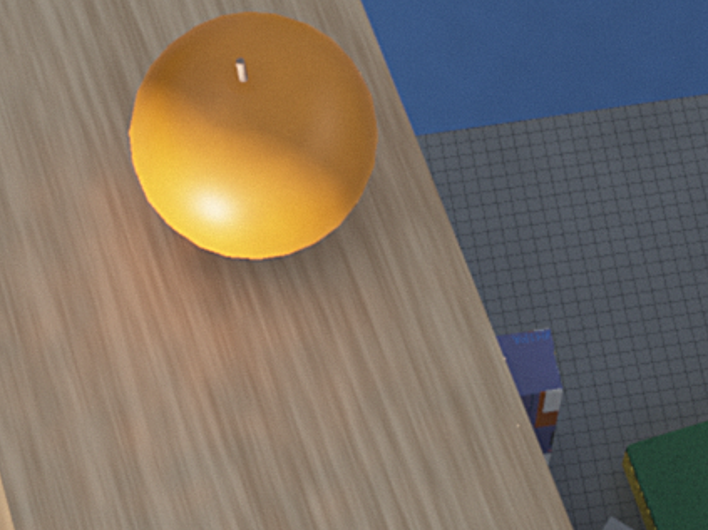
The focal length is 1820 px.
**Which one is farther, camera-wise: the spot at [519, 341] or the spot at [504, 323]?**
spot at [504, 323]

**If you measured from the camera, would the spot at [641, 515] or the spot at [551, 494] be closer?**
spot at [551, 494]

**Find the distance between the spot at [161, 174] and the camera. Measure in cm.**
55.8

**Please verify whether the lens is less than 30 cm from the spot at [446, 361]. Reply YES or NO.**
NO

**dist the spot at [641, 515] to the spot at [551, 494], in cm?**
67.6

**Is the spot at [149, 96] more than 90 cm from where the picture was taken? Reply YES or NO.**
NO

